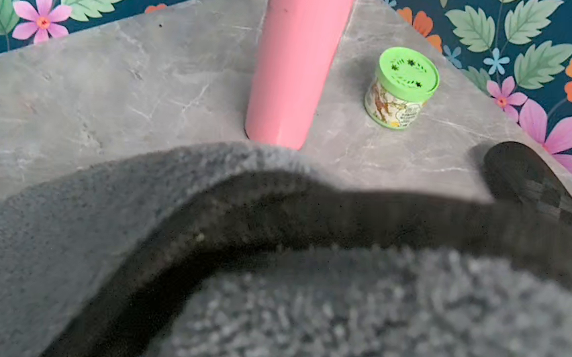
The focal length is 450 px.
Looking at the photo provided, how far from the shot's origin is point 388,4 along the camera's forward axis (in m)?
0.681

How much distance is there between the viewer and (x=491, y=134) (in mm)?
551

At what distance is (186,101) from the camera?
462 mm

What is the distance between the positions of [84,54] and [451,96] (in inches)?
16.54

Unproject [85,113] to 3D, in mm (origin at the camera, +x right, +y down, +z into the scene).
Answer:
(-187, -54, 428)

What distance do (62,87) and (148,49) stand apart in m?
0.098

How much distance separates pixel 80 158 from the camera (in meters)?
0.397

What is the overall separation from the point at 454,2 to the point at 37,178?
53.1cm

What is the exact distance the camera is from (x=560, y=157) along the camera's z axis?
56.9cm

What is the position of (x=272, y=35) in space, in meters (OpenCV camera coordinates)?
(-0.011, -0.105, 0.384)

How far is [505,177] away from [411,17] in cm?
27.6

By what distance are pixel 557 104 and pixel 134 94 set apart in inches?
19.05

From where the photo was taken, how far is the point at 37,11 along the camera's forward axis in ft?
1.559

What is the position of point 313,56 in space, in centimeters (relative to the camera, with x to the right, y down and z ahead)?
(2.2, -9.1, 39.0)

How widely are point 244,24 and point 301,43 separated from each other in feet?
0.668

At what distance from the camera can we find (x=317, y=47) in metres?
0.383

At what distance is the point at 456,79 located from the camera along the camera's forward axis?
599 millimetres

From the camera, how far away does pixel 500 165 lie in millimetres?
497
